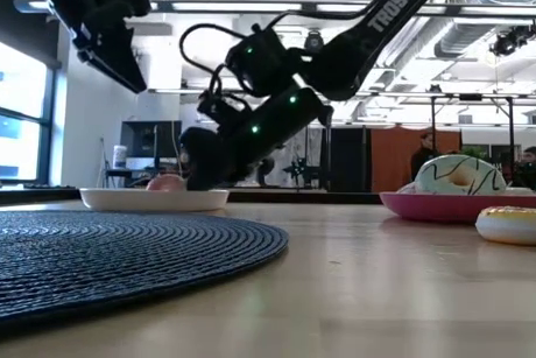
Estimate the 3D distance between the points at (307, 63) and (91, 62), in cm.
29.8
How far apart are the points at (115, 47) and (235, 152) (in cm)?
20.4
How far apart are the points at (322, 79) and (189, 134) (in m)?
0.17
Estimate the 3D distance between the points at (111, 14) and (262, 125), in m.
0.21
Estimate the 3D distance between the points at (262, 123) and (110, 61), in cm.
20.7
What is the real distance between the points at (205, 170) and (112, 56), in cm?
20.6
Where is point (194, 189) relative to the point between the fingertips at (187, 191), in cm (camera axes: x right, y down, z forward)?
1.3, -0.5, -1.5
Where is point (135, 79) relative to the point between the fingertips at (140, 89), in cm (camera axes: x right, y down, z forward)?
0.4, -0.8, -2.5
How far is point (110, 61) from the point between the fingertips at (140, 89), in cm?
6.0
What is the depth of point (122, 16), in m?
0.43
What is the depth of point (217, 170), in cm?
40.5
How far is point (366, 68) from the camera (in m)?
0.46
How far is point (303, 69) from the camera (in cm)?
44.0
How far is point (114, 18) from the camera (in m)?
0.42
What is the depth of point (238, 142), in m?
0.47
